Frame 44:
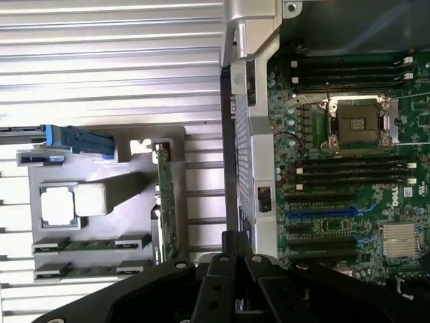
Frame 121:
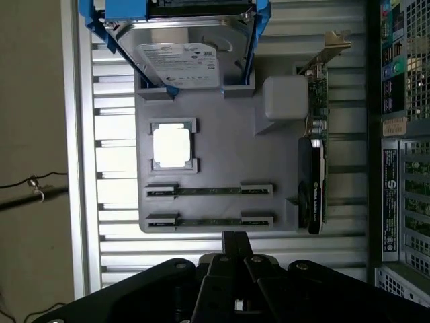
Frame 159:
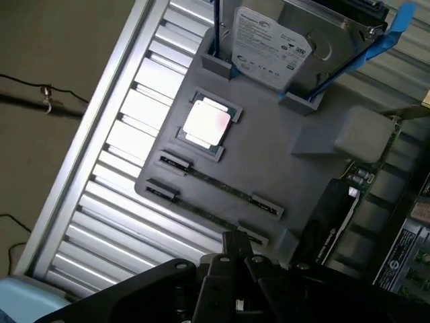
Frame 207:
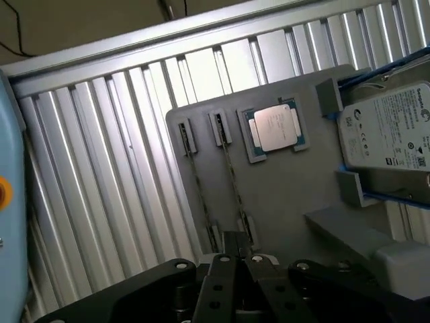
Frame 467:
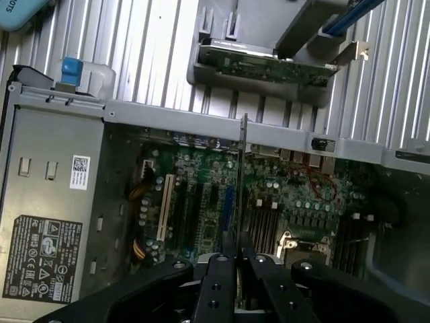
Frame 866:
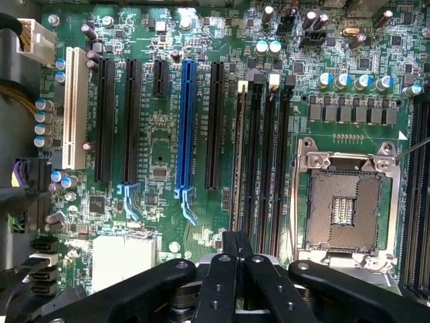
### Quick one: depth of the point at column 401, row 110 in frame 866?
18.6 centimetres

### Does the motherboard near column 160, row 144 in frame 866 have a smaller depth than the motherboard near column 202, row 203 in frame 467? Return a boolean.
true

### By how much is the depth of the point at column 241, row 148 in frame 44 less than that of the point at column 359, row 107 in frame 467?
11.1 centimetres

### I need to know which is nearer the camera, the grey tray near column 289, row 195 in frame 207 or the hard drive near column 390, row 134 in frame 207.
the hard drive

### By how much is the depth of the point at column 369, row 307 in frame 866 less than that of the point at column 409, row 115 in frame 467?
31.6 centimetres

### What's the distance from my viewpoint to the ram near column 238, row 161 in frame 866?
19.2 centimetres

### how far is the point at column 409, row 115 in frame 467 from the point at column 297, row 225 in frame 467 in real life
24.4 centimetres

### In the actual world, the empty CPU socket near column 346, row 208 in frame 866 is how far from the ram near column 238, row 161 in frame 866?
8.4 centimetres

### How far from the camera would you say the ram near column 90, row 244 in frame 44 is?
35.5 centimetres

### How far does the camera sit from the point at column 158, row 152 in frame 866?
19.7 centimetres

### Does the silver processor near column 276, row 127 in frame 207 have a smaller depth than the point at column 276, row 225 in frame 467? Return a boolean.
true

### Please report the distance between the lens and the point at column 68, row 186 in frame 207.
28.5 centimetres

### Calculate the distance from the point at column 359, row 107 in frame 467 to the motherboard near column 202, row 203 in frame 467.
27.2 centimetres

